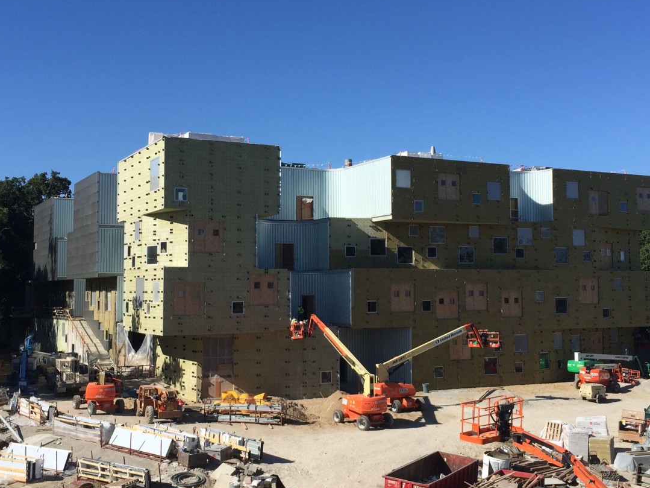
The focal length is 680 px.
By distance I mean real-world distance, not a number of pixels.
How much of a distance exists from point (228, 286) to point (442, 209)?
16498 mm

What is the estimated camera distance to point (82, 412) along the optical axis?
115ft

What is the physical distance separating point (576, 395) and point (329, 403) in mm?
17873

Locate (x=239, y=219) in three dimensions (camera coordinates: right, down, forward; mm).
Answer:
(-4933, -1391, 39313)

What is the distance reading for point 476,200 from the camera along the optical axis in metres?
48.0

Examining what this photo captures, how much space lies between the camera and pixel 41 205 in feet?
215

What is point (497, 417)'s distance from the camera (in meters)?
28.2

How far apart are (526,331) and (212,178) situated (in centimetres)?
2559

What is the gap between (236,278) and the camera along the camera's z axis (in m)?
39.2

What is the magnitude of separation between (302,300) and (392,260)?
705 centimetres

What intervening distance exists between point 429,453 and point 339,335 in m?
16.9

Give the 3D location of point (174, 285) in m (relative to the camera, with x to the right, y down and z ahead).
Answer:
(-8.29, 2.25, 37.59)

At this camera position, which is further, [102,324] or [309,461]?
[102,324]

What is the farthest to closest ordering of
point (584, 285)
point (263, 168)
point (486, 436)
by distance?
point (584, 285)
point (263, 168)
point (486, 436)

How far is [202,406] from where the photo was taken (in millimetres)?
36988

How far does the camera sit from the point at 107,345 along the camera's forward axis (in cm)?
5144

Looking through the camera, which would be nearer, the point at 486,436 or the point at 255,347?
the point at 486,436

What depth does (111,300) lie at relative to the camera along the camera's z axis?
51957mm

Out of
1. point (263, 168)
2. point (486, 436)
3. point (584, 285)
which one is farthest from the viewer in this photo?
point (584, 285)

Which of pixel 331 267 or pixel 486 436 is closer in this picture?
pixel 486 436

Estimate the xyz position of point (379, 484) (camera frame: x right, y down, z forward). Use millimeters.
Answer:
(2110, 9229, 26373)

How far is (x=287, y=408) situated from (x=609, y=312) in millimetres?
29196

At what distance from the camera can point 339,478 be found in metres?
26.7
